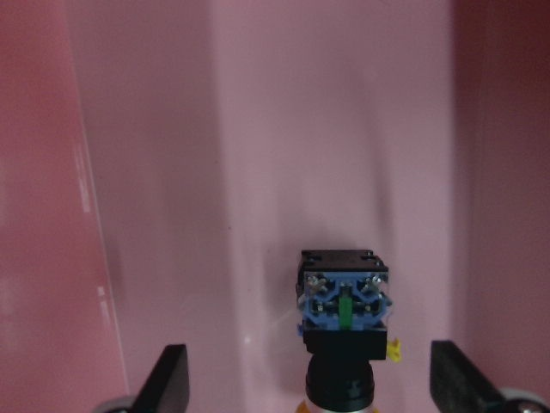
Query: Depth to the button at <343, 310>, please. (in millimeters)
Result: 155 millimeters.
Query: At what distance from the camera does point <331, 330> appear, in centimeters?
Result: 15.5 centimeters.
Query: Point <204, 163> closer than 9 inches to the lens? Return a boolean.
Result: True
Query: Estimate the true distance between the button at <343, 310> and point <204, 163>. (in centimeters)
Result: 8.4 centimeters.
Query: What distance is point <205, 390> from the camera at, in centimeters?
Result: 19.5 centimeters.
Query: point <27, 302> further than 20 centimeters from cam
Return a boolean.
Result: False
